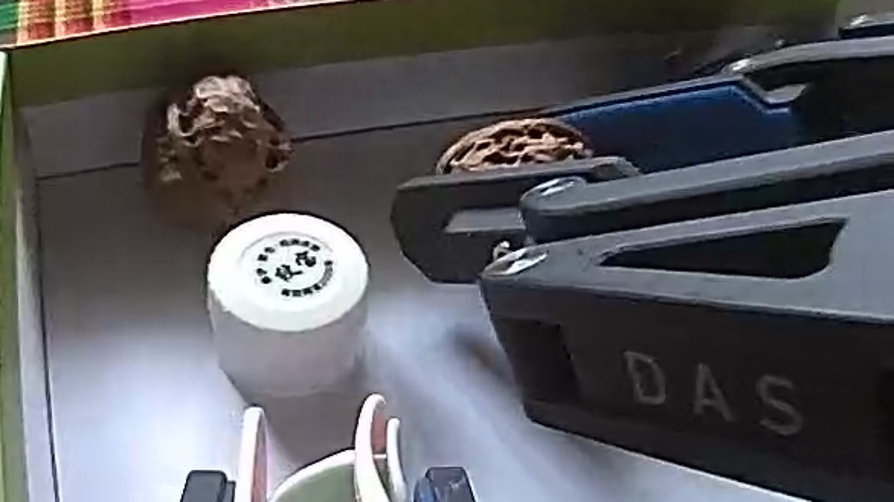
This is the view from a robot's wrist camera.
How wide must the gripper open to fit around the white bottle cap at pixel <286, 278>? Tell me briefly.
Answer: Roughly 2.5 centimetres.
